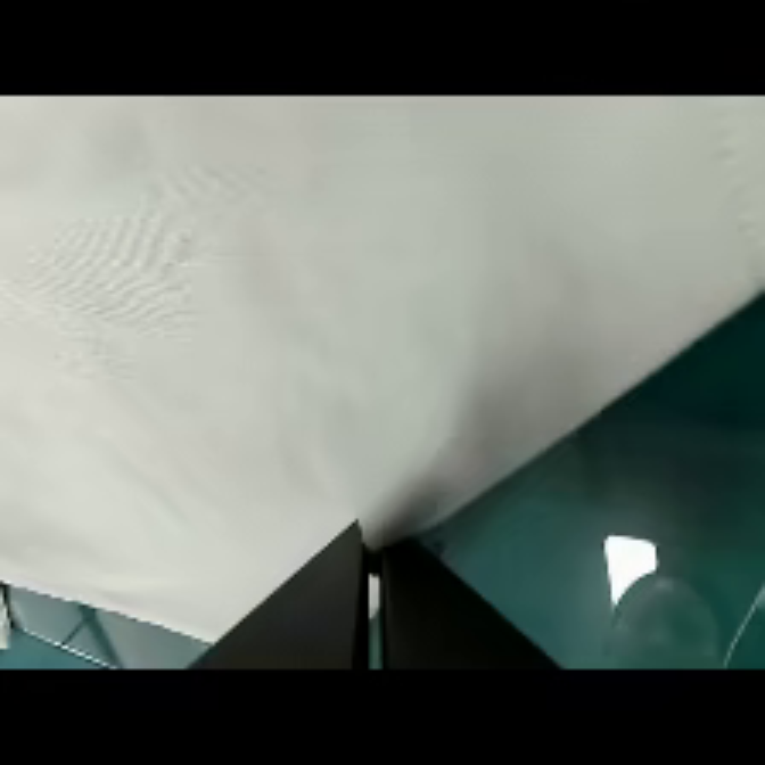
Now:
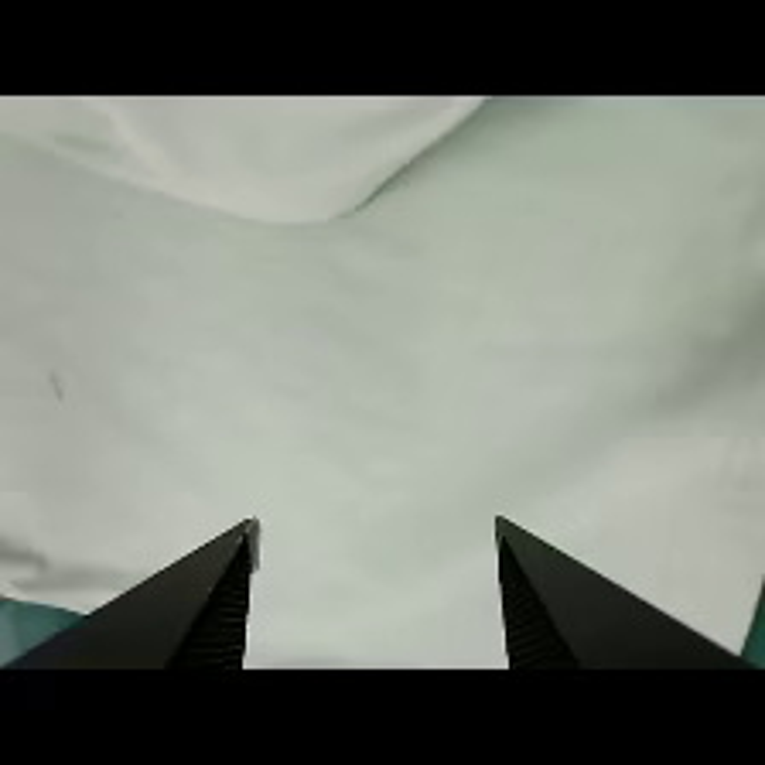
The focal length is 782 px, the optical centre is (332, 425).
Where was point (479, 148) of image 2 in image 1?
out of view
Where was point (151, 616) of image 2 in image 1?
on the gripper
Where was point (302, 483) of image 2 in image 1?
[181, 181]
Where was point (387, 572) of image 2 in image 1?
[359, 304]
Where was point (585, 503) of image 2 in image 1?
out of view
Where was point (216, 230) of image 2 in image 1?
out of view
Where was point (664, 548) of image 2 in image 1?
out of view
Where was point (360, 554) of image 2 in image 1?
[309, 285]
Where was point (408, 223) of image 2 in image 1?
out of view
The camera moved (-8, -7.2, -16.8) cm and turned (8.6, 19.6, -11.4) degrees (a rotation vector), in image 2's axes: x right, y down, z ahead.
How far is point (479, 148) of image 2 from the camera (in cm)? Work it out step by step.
In image 1: out of view, so can't triangulate
Depth ~ 27.2 cm
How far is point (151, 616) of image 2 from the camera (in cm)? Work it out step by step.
In image 1: it moves with the camera, so can't triangulate
Depth ~ 12.0 cm
